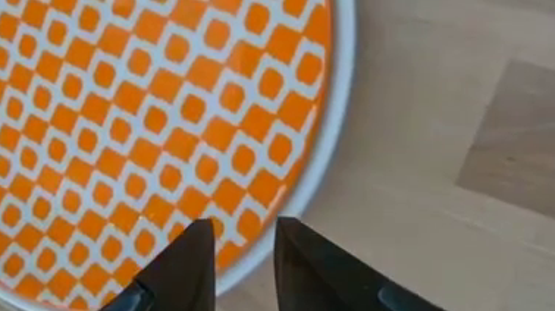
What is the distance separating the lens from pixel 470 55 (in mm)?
162

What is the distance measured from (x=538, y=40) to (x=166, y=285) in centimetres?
14.0

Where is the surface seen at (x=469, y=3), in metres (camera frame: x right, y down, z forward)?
(0.059, -0.048, 0.160)

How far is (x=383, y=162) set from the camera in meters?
0.173

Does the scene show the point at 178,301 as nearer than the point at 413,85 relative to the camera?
Yes

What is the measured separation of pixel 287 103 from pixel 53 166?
4.09 inches

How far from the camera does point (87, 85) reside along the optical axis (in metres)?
0.182

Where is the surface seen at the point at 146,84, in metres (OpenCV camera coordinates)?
(-0.050, -0.027, 0.175)

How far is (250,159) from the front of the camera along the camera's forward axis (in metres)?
0.169

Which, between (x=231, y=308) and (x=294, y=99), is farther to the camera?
(x=231, y=308)

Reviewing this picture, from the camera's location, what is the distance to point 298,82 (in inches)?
6.32

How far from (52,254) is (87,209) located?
1.08 inches

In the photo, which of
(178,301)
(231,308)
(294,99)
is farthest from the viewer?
(231,308)

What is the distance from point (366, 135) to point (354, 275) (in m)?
0.102

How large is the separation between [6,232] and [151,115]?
0.296 feet

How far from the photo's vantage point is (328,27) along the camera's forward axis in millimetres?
155

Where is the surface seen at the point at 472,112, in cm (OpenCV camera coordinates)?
(6.2, -1.4, 16.4)

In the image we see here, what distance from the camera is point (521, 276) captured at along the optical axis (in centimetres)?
16.8

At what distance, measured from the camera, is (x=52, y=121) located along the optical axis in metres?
0.188

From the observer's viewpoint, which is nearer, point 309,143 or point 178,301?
point 178,301

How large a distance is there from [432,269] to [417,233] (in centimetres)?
1.3

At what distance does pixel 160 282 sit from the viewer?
0.070 m

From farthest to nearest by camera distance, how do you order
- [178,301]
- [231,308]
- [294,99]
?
1. [231,308]
2. [294,99]
3. [178,301]
